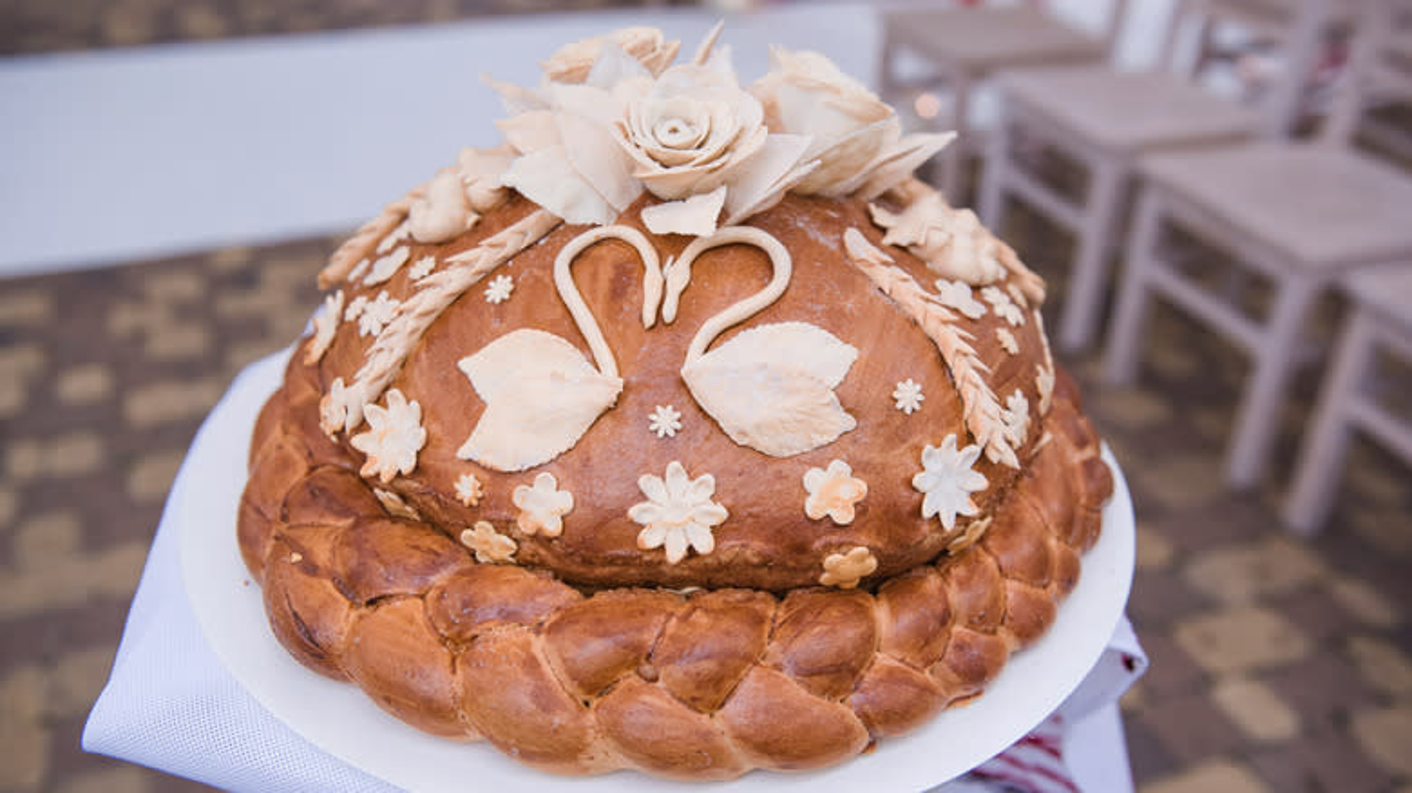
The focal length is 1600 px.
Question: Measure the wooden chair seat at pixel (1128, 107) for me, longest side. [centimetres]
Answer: around 42.8 centimetres

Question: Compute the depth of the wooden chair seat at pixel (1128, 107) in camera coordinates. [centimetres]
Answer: Roughly 263.7 centimetres.

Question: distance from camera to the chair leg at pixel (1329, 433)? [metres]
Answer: Roughly 2.231 metres from the viewpoint.

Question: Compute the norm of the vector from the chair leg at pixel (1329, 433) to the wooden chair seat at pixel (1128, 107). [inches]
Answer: roughly 27.0 inches

